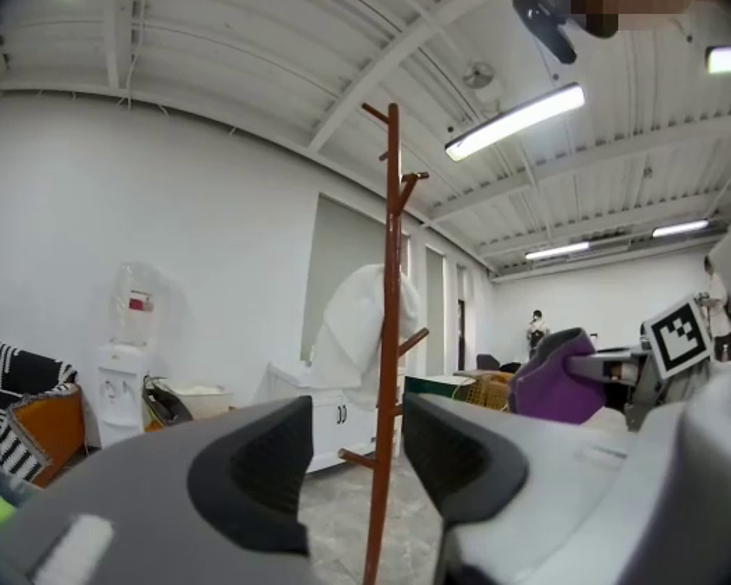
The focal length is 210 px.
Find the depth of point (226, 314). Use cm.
127.9
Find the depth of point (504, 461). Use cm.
4.9
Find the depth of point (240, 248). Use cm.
139.3
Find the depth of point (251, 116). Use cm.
133.7
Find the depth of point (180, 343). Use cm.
105.8
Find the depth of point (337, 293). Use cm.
44.1
